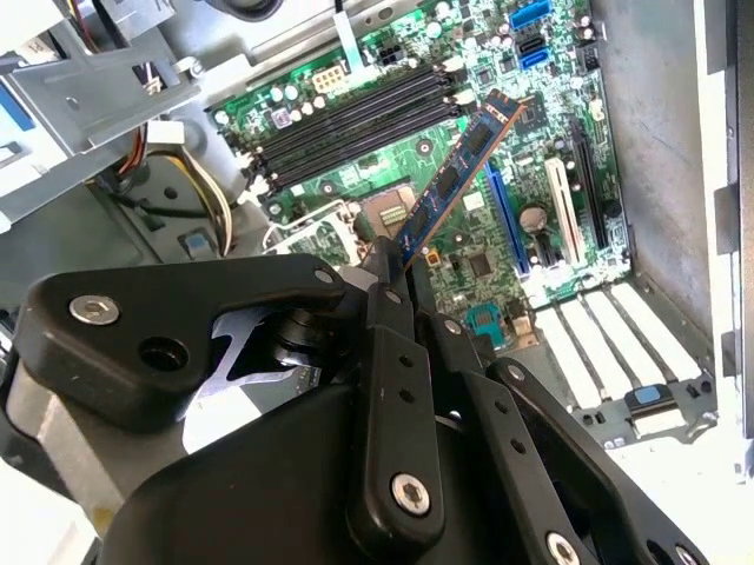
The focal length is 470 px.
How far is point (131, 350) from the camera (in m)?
0.067
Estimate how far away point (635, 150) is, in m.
0.296
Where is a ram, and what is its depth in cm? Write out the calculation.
Position in the image: (460, 177)
Endpoints: (402, 256), (508, 97)
Size in pixels = sqrt((508 - 402)^2 + (256 - 97)^2) = 191 px
Physical size: about 5.7 cm
Distance from the camera = focal length * physical size / size in pixels = 470 * 5.7 / 191 = 14.0 cm
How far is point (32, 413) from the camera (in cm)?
7.0
